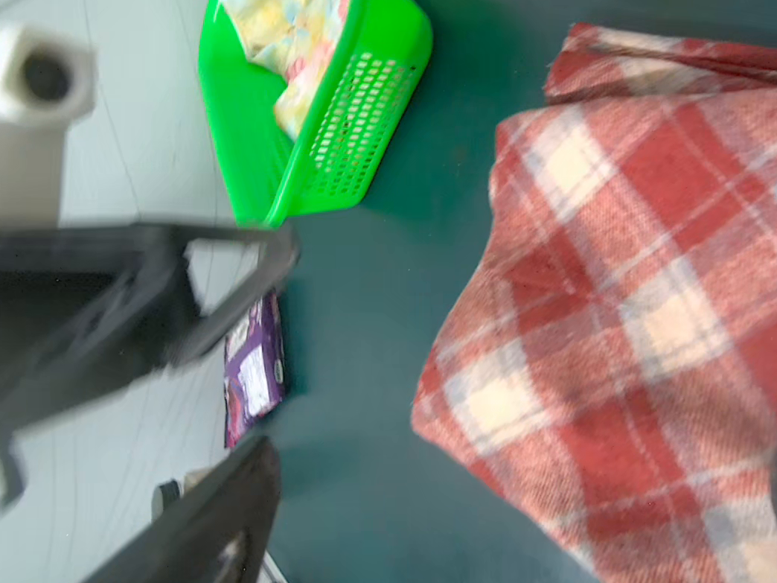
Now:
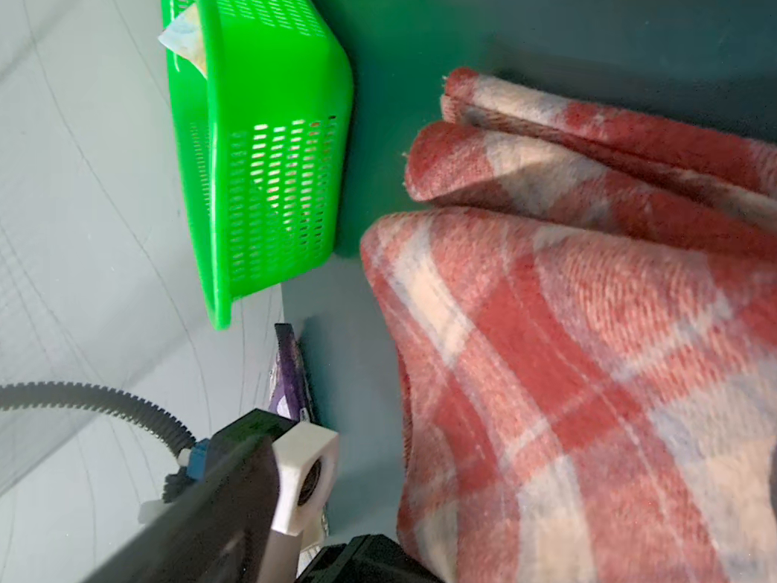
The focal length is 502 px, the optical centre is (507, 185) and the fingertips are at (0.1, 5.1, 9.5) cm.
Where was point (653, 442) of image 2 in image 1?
[771, 208]
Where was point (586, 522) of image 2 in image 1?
[705, 291]
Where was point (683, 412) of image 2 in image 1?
out of view
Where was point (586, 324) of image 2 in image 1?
[741, 128]
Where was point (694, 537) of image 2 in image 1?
out of view
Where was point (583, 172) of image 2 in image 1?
[699, 73]
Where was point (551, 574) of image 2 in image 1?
[674, 341]
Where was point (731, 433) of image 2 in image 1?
out of view
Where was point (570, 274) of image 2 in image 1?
[731, 103]
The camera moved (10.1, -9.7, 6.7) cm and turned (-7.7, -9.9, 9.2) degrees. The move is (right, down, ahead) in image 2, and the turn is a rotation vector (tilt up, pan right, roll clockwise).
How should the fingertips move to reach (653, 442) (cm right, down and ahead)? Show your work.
Match in image 1: (771, 208)
Lens distortion: small
Corrected for the turn = (771, 208) rotated by (7.7, 9.9, -9.2) degrees = (892, 84)
Shift in y = 84 − 442 = -358 px
Pixels from centre = 84 − 185 = -101 px
Depth = (focal length × move down − pixels from centre × move ahead) ÷ shift = (502 × (-9.7) − (-101) × 6.7) ÷ (-358) = (-4869.4 − (-676.7)) ÷ (-358) = -4192.7 ÷ (-358) = 11.7 cm
Right of the camera ≈ 3.4 cm
Down from the camera ≈ 5.6 cm
Offset = (right, down, depth) − fingertips = (3.4, 5.6, 11.7) − (0.1, 5.1, 9.5) = (3.3, 0.5, 2.2) cm
Between the fingers? no
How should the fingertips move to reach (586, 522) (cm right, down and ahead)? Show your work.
Match in image 1: (705, 291)
Lens distortion: small
Corrected for the turn = (705, 291) rotated by (7.7, 9.9, -9.2) degrees = (820, 186)
Shift in y = 186 − 522 = -336 px
Pixels from centre = 186 − 185 = 1 px
Depth = (focal length × move down − pixels from centre × move ahead) ÷ shift = (502 × (-9.7) − 1 × 6.7) ÷ (-336) = (-4869.4 − 6.7) ÷ (-336) = -4876.1 ÷ (-336) = 14.5 cm
Right of the camera ≈ 2.3 cm
Down from the camera ≈ 9.1 cm
Offset = (right, down, depth) − fingertips = (2.3, 9.1, 14.5) − (0.1, 5.1, 9.5) = (2.2, 4.0, 5.0) cm
Between the fingers? no
